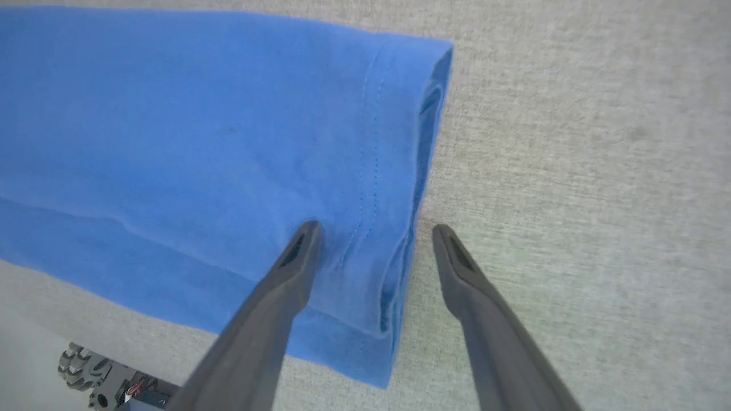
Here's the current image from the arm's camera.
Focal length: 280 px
Estimate depth: the spot at pixel <55, 89>. Reply in plain English.
Answer: 12.5 cm or so.
Give me the range from the camera to the spot at pixel <129, 202>. Reply in plain English.
Answer: I'd say 12.6 cm.
Which of the spot at pixel <216, 202> and the spot at pixel <479, 60> is at the greater distance from the camera? Reply in plain English.
Answer: The spot at pixel <216, 202> is further.
